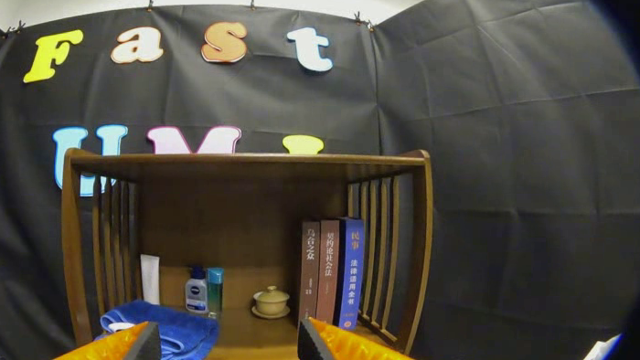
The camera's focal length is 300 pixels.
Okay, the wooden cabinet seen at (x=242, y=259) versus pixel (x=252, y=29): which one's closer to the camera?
The nearer one is the wooden cabinet seen at (x=242, y=259).
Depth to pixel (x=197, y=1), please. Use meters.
About 1.160 meters from the camera.
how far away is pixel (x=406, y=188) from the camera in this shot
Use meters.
About 1.070 meters from the camera.
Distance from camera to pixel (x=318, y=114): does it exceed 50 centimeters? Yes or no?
Yes
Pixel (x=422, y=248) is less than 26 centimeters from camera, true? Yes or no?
No
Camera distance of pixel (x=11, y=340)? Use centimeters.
The depth is 56.4 centimeters.
